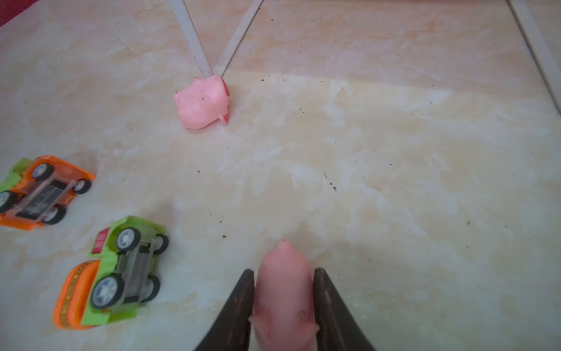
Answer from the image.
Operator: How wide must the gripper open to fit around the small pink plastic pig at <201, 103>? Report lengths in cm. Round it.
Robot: about 4 cm
